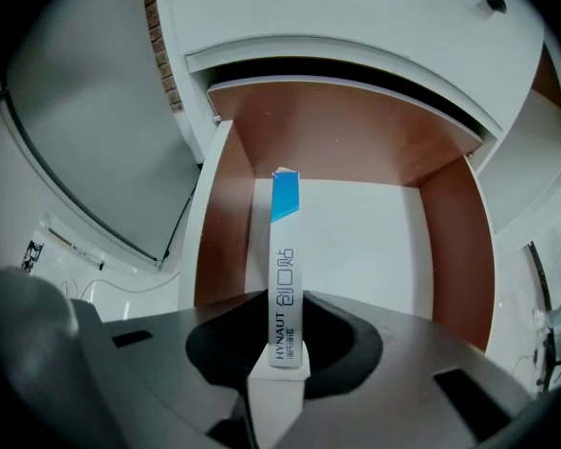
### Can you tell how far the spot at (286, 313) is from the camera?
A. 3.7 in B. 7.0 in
A.

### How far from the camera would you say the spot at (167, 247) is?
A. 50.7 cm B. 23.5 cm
A.

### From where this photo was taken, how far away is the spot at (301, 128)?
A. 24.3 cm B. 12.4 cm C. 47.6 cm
B.

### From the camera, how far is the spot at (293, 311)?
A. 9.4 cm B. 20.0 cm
A.

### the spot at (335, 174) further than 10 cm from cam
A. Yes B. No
A.

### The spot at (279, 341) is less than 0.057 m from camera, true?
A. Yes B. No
B.

